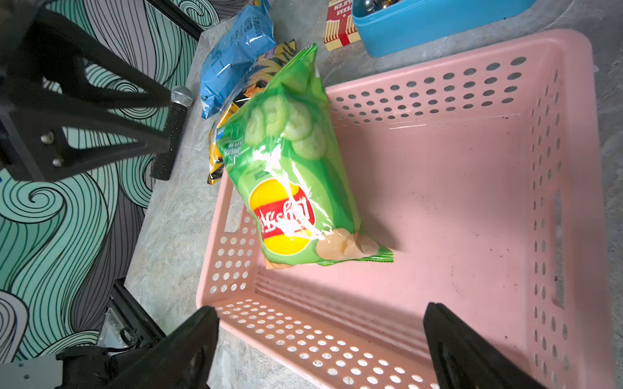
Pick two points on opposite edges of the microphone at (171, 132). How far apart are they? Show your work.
Physical span ≈ 22.8 cm
Endpoints: (160, 179), (184, 86)
Apparent span = √((184 - 160)² + (179 - 86)²) = 96 px
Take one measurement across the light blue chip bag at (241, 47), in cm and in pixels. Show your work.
Physical span ≈ 18.7 cm
Endpoints: (200, 94), (269, 16)
Apparent span = √((269 - 200)² + (94 - 16)²) = 104 px
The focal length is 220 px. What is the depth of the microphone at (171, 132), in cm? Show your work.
Distance from the camera = focal length × physical span / apparent span = 220 × 22.8 / 96 = 52.2 cm
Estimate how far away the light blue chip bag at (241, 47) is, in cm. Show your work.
Distance from the camera = focal length × physical span / apparent span = 220 × 18.7 / 104 = 39.6 cm
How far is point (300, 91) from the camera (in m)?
0.220
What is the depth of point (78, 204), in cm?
53.4
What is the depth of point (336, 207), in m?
0.205
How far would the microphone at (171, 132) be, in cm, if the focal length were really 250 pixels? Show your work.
Distance from the camera = focal length × physical span / apparent span = 250 × 22.8 / 96 = 59.4 cm
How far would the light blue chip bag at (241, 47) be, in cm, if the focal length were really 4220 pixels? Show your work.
Distance from the camera = focal length × physical span / apparent span = 4220 × 18.7 / 104 = 758.8 cm
